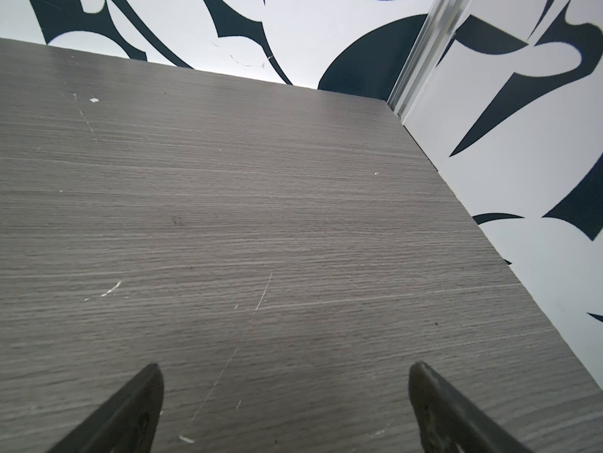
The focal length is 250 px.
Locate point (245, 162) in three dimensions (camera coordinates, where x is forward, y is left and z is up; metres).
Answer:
(0.246, 0.056, 0.058)

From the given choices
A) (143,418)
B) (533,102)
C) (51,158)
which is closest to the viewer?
(143,418)

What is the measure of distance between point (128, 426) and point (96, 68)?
1.273 feet

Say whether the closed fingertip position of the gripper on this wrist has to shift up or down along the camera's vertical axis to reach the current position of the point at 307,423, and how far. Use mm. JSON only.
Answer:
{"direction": "down", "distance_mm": 43}

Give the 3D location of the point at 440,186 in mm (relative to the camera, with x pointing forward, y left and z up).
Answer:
(318, -170, 46)

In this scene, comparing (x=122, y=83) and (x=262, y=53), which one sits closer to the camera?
(x=122, y=83)

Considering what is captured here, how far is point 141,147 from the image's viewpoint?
0.22 m

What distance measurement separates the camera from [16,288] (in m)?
0.13

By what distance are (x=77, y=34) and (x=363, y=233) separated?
43.1 centimetres

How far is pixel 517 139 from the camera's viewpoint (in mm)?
303

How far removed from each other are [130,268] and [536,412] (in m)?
0.28

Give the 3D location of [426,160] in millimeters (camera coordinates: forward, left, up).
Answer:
(351, -170, 84)

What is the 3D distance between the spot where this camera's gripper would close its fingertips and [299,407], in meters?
0.05

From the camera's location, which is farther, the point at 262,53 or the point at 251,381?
the point at 262,53

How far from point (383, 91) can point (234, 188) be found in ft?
1.20

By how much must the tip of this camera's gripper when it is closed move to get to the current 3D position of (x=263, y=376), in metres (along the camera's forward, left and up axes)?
(0.042, 0.016, -0.026)

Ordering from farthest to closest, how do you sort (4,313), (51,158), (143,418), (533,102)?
(533,102) > (51,158) > (4,313) > (143,418)

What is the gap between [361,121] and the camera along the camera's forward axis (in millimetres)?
376

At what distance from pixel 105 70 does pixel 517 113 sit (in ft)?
1.62

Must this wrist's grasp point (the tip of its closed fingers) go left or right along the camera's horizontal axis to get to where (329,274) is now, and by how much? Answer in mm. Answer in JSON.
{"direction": "right", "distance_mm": 25}

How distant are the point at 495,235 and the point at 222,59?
1.420 ft

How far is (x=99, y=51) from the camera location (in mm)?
331

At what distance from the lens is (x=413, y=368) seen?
0.308ft

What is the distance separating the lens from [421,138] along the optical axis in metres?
0.42

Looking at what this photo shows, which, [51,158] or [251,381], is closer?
[251,381]

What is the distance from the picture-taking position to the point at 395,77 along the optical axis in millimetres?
441

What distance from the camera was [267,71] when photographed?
15.51 inches
